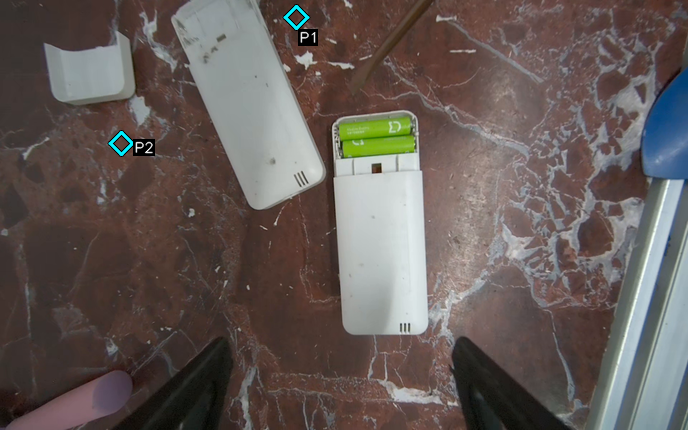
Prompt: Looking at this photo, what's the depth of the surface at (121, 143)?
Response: 175 millimetres

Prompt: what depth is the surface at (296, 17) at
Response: 157 millimetres

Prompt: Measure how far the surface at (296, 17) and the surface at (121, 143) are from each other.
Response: 150 millimetres

